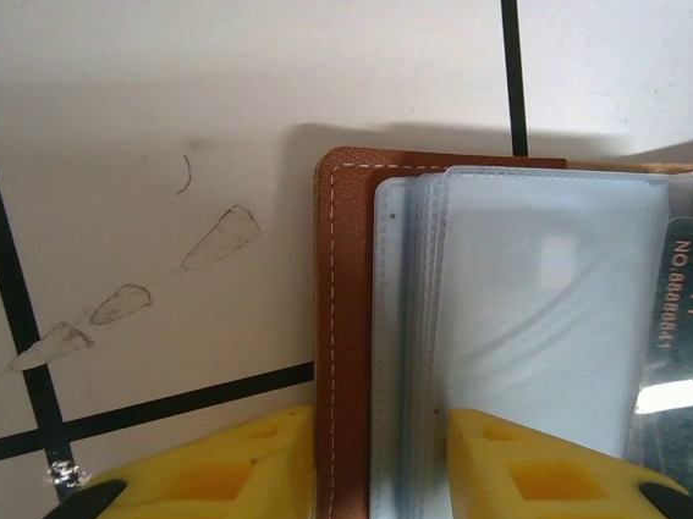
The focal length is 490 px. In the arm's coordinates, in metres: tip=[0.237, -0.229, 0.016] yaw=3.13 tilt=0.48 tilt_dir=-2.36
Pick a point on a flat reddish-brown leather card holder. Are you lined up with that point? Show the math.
Flat reddish-brown leather card holder: at (342, 326)
Where the gripper would land: (380, 431)
Gap right in the image ≈ -0.007 m
Gap up in the image ≈ 0.022 m
Image right, in the arm's axes = (cos(yaw), sin(yaw)) = (cos(3.13), sin(3.13)) = (-1.000, 0.012)
Image up, in the arm's axes = (-sin(yaw), cos(yaw)) = (-0.012, -1.000)
Move = gap right × image right + gap up × image up = -0.007 × (-1.000, 0.012) + 0.022 × (-0.012, -1.000) = (0.007, -0.022) m
Target = tip + move = (0.237, -0.229) + (0.007, -0.022) = (0.244, -0.251) m
Length of the move = √(0.007² + (-0.022)²) = 0.023 m
Lined up (within 0.02 m)? 0.023 ≥ 0.02, so no
